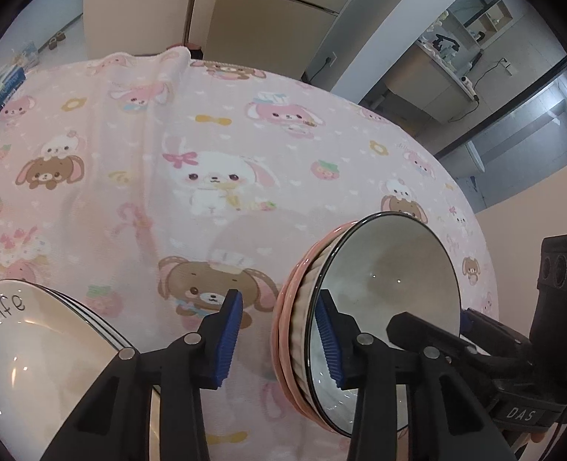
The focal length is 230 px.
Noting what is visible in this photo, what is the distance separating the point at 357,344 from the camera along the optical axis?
0.235ft

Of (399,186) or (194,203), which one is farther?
(399,186)

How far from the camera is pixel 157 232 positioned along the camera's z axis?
13.4 cm

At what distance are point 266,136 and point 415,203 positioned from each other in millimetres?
210

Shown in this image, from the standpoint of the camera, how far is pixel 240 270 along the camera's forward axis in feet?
0.517

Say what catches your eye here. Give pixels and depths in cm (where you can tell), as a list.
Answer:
- fridge (263, 19)
- pink cartoon cloth (204, 153): 17.8 cm

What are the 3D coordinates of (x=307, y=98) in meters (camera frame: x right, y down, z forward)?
(0.032, -0.169, 0.257)

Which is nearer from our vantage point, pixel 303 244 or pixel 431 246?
pixel 431 246

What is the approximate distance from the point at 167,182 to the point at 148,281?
0.245 feet

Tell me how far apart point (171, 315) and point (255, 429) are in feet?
0.331

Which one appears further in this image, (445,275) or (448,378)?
(445,275)

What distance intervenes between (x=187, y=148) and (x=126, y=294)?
125 mm

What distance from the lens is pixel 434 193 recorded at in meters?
0.305

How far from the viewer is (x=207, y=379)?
0.196ft

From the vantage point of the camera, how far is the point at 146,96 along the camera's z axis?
17.2 centimetres

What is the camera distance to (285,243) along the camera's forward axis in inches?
7.00

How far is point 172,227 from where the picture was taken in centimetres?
14.3

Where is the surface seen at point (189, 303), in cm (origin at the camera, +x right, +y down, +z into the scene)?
(-5.8, 4.5, 12.6)
